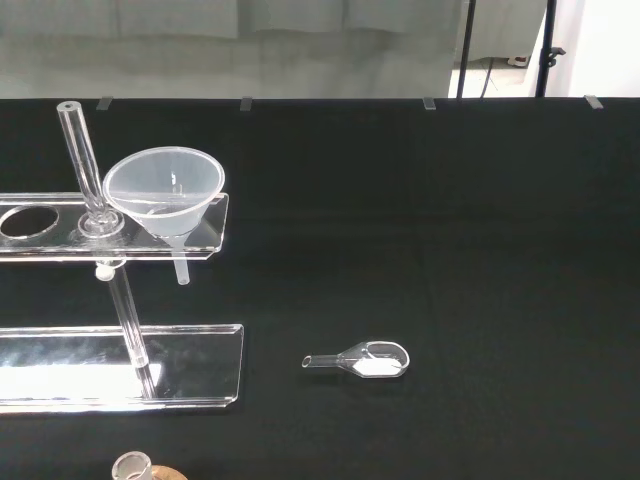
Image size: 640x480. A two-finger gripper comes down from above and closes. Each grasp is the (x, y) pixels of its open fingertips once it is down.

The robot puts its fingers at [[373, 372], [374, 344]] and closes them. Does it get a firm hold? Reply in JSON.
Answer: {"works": true}

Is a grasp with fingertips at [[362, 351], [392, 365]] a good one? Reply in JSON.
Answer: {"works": false, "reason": "too_narrow"}

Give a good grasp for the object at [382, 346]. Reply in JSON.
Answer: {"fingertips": [[369, 338], [381, 380]]}

